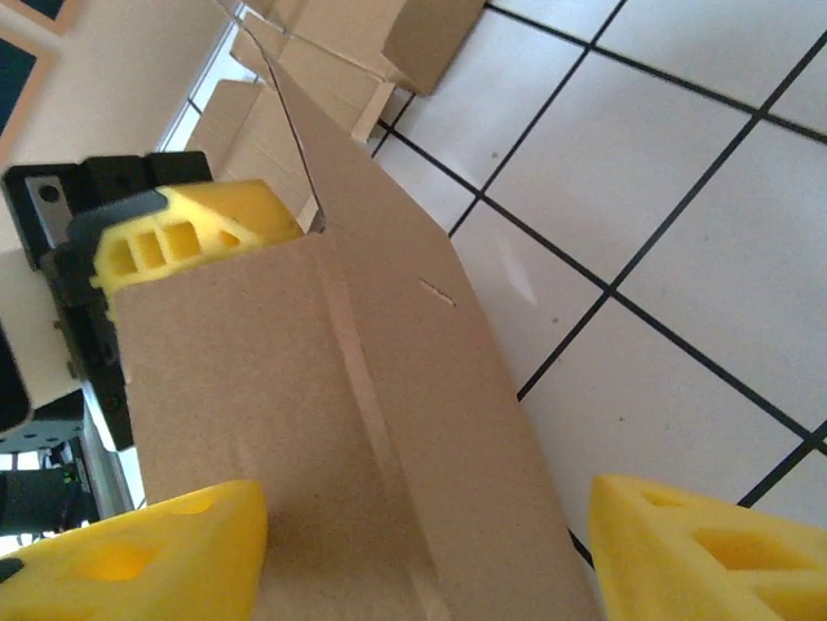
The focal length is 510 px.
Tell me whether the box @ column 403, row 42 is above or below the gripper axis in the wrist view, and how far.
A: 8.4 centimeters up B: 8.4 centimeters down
A
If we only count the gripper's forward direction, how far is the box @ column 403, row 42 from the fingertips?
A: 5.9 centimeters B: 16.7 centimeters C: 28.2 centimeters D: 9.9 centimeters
C
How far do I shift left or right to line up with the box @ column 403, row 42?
0.9 centimeters left.
